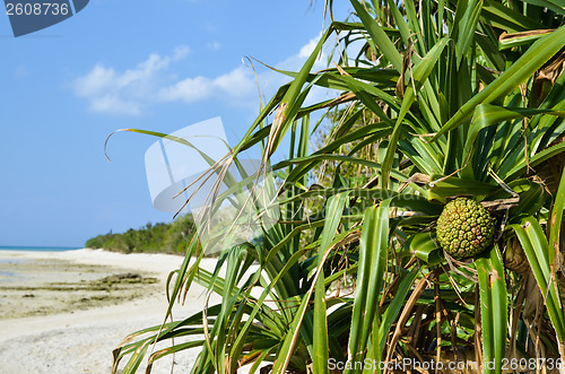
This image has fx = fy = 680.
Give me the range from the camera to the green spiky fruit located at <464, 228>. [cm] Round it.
About 193 centimetres
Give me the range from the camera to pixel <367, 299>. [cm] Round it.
About 179 centimetres
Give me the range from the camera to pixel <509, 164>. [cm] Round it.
About 206 centimetres
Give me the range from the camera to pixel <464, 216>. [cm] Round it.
About 193 centimetres
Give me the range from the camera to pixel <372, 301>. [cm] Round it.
About 178 centimetres
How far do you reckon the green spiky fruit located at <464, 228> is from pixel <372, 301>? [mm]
About 368 millimetres
